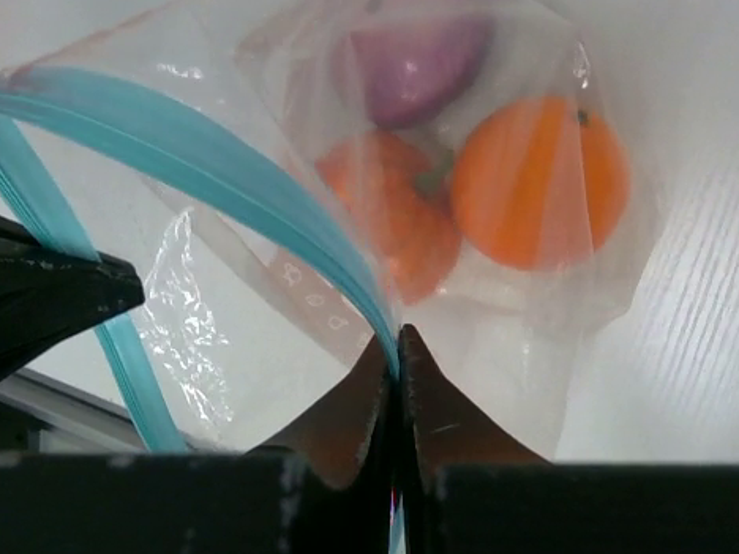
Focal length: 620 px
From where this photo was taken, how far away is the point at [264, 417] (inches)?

16.5 inches

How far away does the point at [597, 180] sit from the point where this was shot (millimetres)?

288 millimetres

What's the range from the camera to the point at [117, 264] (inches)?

8.2 inches

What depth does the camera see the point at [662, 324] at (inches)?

12.0 inches

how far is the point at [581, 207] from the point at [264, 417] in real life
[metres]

0.250 metres

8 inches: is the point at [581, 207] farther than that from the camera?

yes

